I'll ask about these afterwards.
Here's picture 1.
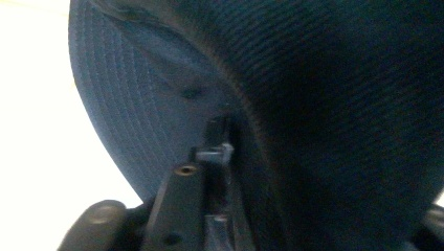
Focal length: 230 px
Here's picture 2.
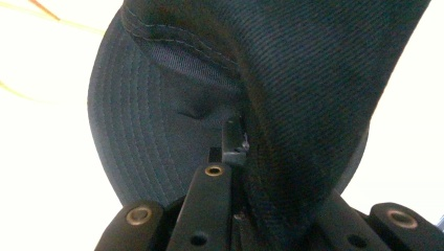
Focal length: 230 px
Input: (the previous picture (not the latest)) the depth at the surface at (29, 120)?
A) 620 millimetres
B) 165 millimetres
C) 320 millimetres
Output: B
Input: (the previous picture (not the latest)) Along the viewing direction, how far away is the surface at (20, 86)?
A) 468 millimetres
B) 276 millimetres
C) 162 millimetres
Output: C
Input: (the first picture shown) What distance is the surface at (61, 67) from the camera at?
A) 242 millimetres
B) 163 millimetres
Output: B
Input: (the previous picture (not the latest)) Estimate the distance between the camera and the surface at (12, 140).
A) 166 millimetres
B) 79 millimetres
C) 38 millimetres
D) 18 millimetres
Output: A
